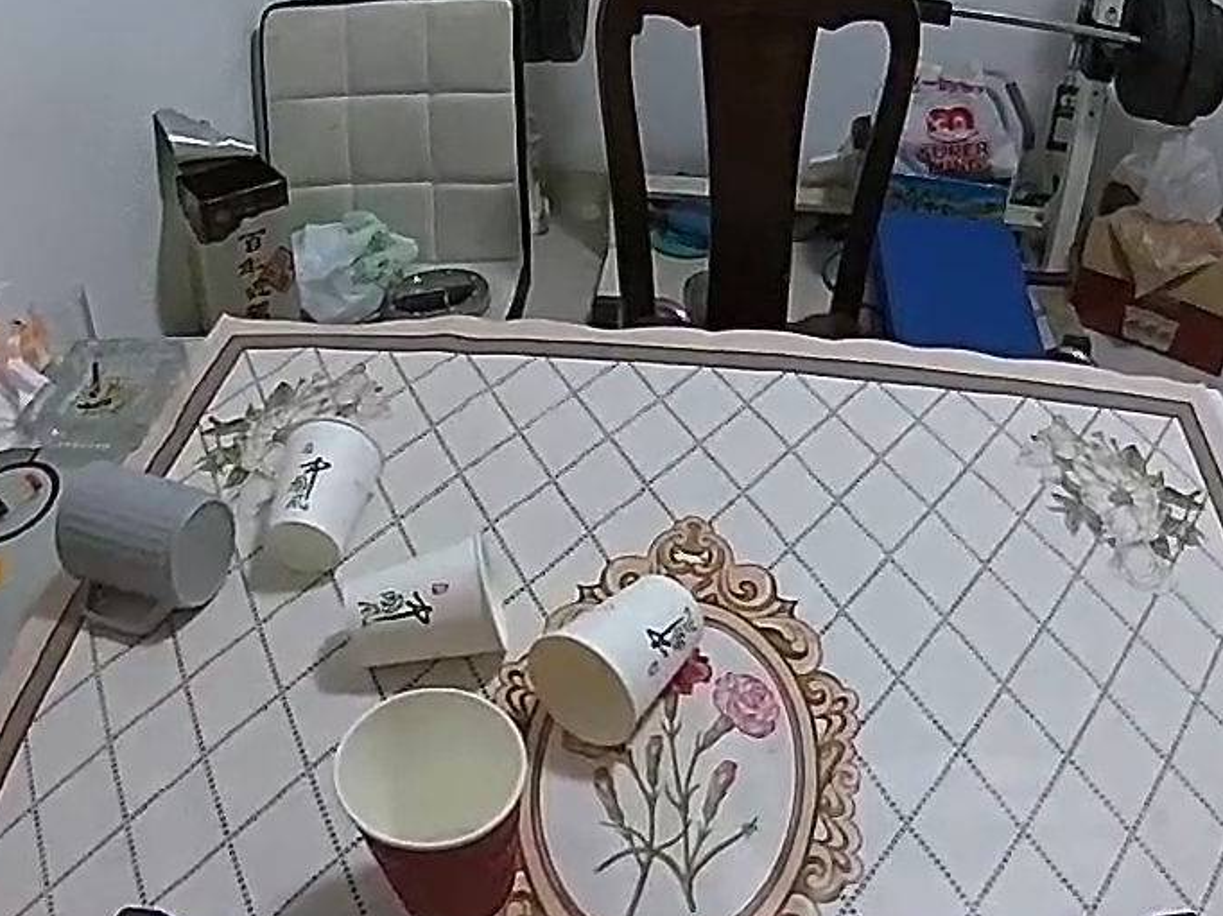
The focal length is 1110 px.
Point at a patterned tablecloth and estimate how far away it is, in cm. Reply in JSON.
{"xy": [1024, 787], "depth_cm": 62.5}
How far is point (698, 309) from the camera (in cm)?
174.7
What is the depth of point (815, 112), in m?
2.35
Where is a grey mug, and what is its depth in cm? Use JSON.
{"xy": [140, 545], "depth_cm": 66.3}
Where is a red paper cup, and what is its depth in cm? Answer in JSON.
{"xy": [436, 805], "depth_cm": 49.3}
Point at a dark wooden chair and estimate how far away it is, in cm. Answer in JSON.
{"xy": [755, 142], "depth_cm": 140.4}
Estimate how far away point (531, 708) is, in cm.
66.2
